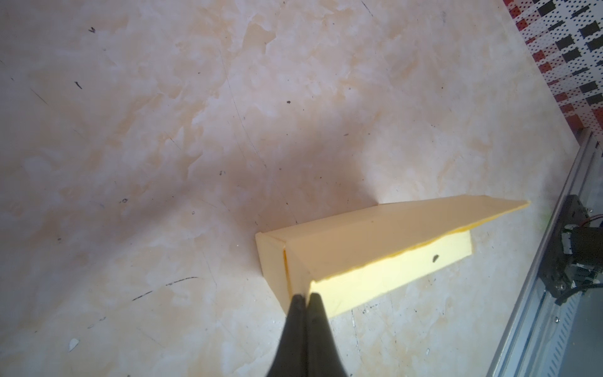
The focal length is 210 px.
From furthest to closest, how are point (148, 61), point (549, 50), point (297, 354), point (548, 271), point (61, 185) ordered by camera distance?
point (549, 50) > point (548, 271) > point (148, 61) > point (61, 185) > point (297, 354)

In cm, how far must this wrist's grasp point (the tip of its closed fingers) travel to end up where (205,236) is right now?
13.4

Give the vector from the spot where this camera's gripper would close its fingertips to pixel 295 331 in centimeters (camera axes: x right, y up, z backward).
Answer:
(-0.3, 0.5, 2.3)

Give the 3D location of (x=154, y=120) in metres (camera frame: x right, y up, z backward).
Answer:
(-0.135, 0.055, -0.189)

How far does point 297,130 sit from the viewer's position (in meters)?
0.24

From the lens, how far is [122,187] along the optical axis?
17.5 cm

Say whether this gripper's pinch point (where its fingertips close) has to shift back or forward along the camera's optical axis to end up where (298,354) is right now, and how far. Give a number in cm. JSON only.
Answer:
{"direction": "back", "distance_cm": 3.2}

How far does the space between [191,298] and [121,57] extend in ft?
0.68

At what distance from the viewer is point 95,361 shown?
0.16 metres

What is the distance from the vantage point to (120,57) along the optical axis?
18.6 cm

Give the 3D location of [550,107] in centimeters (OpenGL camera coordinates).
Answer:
(51.5, 15.5, -44.7)

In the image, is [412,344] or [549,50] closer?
[412,344]

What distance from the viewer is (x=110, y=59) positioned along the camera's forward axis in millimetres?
183

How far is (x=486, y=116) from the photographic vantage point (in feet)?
1.19

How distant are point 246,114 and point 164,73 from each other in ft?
0.26

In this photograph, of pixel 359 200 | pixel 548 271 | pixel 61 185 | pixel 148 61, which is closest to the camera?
pixel 61 185

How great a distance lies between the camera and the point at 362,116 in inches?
10.65

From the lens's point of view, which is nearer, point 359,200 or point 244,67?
point 244,67

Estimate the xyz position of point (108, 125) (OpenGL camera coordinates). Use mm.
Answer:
(-165, 47, -177)

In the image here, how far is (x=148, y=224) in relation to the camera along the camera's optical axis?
0.18 metres

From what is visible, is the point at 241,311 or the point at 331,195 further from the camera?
the point at 331,195

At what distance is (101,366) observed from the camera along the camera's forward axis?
15.8 cm

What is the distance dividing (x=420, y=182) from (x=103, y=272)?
13.63 inches

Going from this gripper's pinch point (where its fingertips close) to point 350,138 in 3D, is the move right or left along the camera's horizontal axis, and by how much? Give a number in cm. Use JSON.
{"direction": "right", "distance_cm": 5.6}

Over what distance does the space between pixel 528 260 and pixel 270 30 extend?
0.52 metres

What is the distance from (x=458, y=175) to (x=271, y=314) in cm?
31.6

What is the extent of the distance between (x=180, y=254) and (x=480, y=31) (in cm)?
57.1
